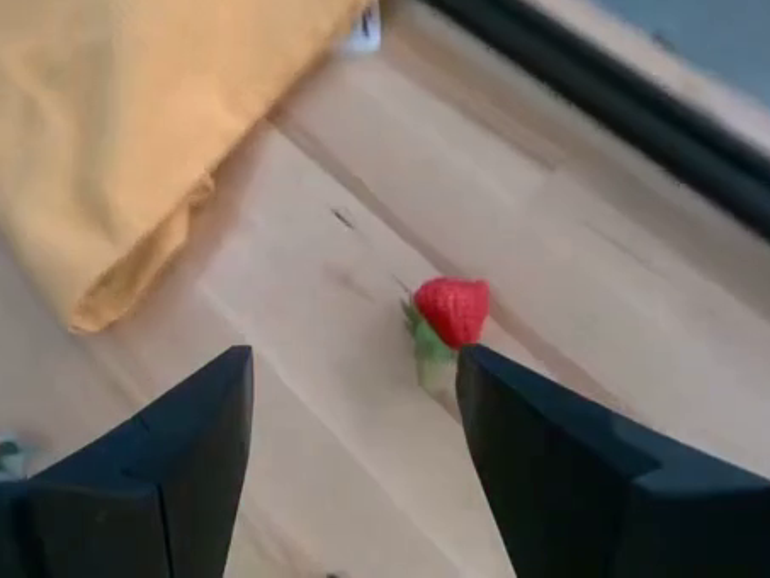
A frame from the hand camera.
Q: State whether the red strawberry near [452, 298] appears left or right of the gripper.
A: Right.
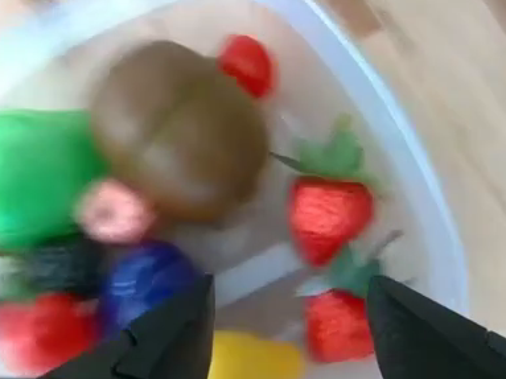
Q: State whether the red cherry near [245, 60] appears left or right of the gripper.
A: Left.
